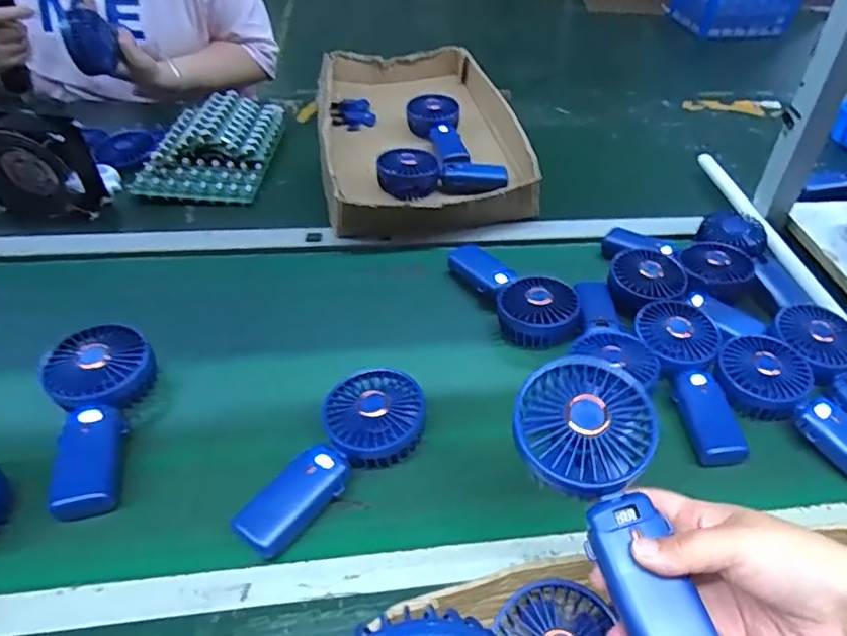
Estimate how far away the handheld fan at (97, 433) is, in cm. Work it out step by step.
Opposite edges: (93, 326), (104, 514)
True span ~ 16.5 cm
Span in the image = sqrt((104 - 93)**2 + (514 - 326)**2) = 188 px
Focal length ~ 590 px
Distance from the camera = focal length * true span / span in the image = 590 * 16.5 / 188 = 51.8 cm
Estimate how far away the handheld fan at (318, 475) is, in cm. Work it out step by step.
Opposite edges: (247, 544), (414, 378)
True span ~ 20.1 cm
Span in the image = sqrt((414 - 247)**2 + (544 - 378)**2) = 235 px
Distance from the camera = focal length * true span / span in the image = 590 * 20.1 / 235 = 50.5 cm
